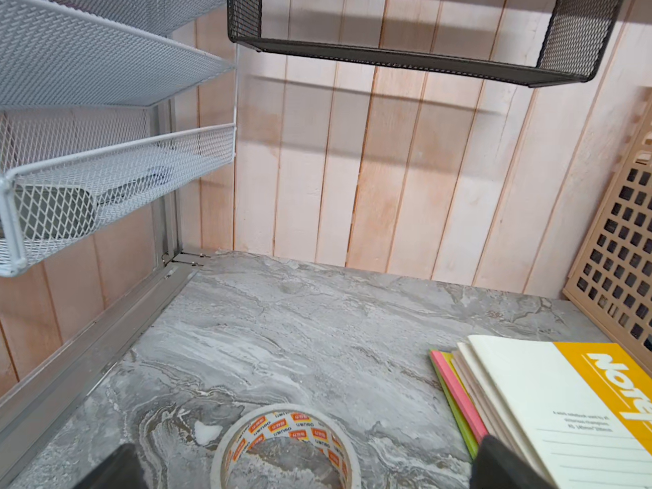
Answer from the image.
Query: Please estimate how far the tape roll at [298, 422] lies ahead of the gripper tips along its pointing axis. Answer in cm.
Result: It's 10.9 cm.
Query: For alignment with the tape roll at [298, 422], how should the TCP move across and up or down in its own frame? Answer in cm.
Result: Move the gripper 0.7 cm to the left and 12.4 cm down.
